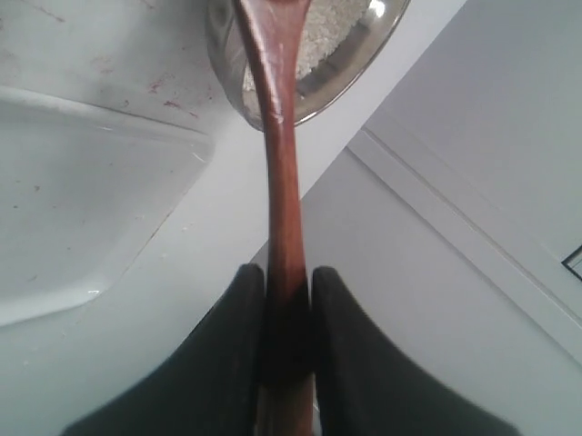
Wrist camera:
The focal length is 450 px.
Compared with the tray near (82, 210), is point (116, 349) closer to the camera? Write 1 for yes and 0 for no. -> 0
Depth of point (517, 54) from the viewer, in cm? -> It's about 98.1 cm away.
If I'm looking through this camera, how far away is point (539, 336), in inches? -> Looks like 37.0 in.
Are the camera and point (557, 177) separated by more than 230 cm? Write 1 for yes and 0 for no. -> 0
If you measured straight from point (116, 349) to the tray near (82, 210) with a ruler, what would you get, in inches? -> Somewhere around 10.5 in.
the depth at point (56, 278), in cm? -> 35.0 cm.
